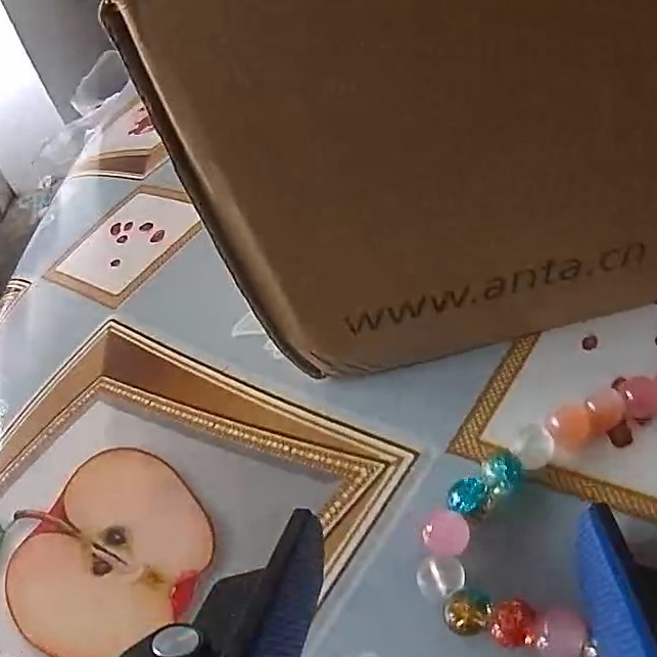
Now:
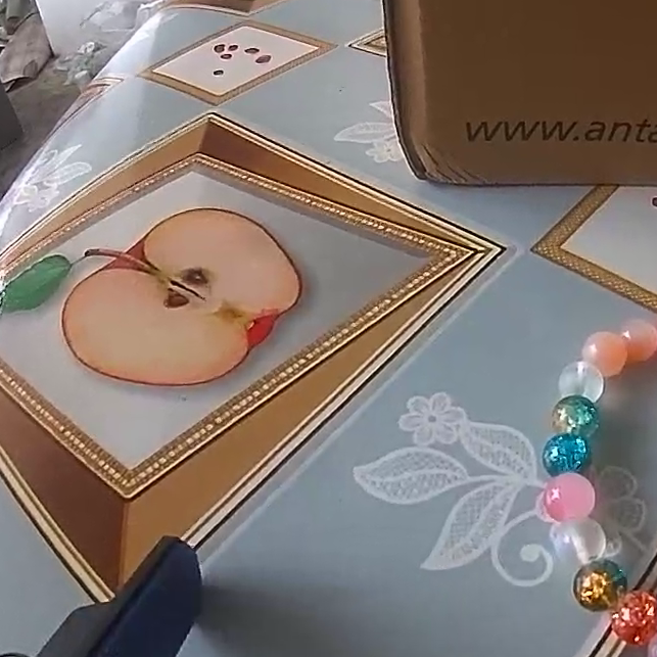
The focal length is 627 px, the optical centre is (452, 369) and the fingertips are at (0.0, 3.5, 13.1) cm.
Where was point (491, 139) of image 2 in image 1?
[378, 327]
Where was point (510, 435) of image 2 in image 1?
out of view
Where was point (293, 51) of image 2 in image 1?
[186, 219]
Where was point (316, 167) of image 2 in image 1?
[216, 376]
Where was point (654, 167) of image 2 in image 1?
[577, 302]
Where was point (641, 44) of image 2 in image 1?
[521, 169]
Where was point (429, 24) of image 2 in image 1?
[260, 233]
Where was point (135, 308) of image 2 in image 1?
[66, 580]
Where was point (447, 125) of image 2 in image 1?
[323, 326]
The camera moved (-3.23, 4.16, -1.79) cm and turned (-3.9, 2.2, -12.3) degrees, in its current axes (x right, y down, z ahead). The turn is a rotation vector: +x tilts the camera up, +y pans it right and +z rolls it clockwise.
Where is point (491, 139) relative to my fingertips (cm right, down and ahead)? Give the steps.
Same point in image 1: (378, 327)
Lens distortion: too large to triangulate
Depth by eye ≈ 17.4 cm
Right of the camera ≈ 1.2 cm
Down from the camera ≈ -6.7 cm
From the fingertips = (right, down, depth) - fingertips = (1.2, -6.7, 17.4) - (0.0, 3.5, 13.1) = (1.2, -10.2, 4.3) cm
If I closed now, would that point be between the fingertips? no
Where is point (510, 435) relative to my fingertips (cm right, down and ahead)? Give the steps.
Same point in image 1: out of view, so can't triangulate
Depth by eye ≈ 13.8 cm
Right of the camera = (x - centre x) · depth / focal length = (510 - 452) · 13.8 / 627 = 1.3 cm
Down from the camera = (y - centre y) · depth / focal length = (435 - 369) · 13.8 / 627 = 1.5 cm
From the fingertips = (right, down, depth) - fingertips = (1.3, 1.5, 13.8) - (0.0, 3.5, 13.1) = (1.3, -2.0, 0.7) cm
If I closed now, would that point be between the fingertips? maybe
